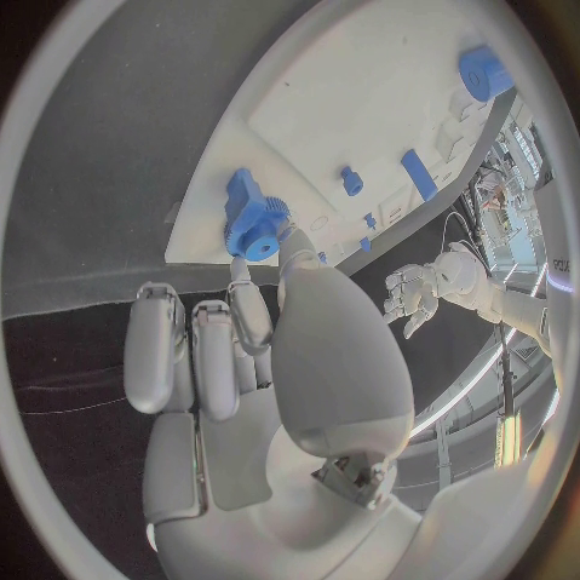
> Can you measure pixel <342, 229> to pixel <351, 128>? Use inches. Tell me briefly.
Straight line: 7 in.
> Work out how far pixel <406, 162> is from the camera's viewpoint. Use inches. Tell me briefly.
Close to 4 in.
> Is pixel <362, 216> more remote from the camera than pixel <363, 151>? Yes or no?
Yes.
